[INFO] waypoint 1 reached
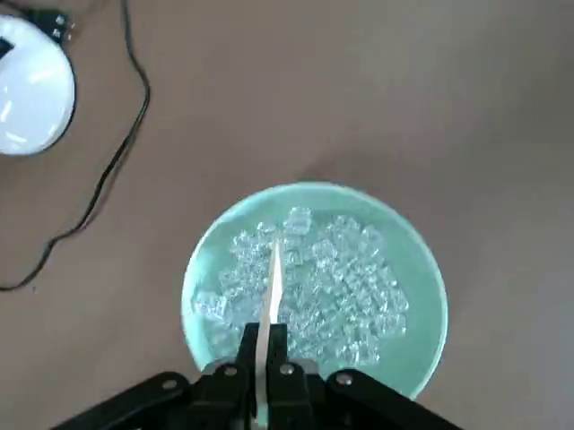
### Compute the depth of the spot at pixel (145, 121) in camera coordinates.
36.1 cm

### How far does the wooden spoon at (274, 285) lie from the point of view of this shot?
17.9 cm

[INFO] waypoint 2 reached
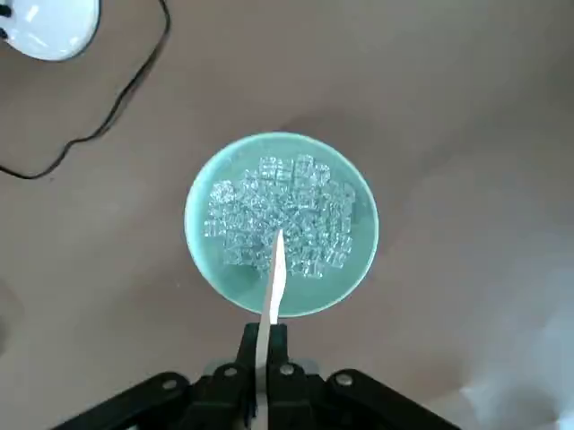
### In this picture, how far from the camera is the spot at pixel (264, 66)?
40.1 cm

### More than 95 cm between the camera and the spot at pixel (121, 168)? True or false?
false

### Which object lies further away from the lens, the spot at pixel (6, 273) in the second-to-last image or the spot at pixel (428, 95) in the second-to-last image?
the spot at pixel (6, 273) in the second-to-last image

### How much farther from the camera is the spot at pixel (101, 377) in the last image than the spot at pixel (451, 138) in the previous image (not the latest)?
24.3 cm

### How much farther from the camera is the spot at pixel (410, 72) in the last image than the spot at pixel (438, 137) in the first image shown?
6.1 cm

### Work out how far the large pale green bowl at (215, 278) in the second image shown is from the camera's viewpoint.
38.6 cm

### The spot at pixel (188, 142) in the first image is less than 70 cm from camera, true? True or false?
true

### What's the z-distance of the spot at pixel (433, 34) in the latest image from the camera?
37.4 cm

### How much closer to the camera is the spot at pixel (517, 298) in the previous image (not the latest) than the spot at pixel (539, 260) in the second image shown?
10.2 cm

